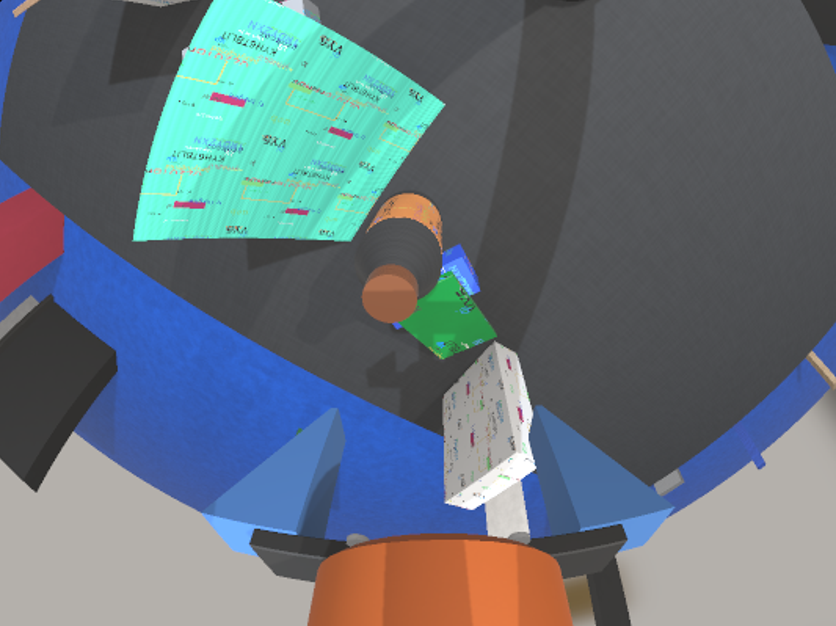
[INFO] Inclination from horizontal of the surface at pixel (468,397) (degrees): 90°
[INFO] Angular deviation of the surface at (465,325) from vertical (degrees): 66°
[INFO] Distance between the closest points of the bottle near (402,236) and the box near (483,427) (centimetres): 13.3 cm
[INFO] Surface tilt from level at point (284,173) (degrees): 52°
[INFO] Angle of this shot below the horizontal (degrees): 58°
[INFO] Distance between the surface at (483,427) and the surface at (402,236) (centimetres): 20.0 cm
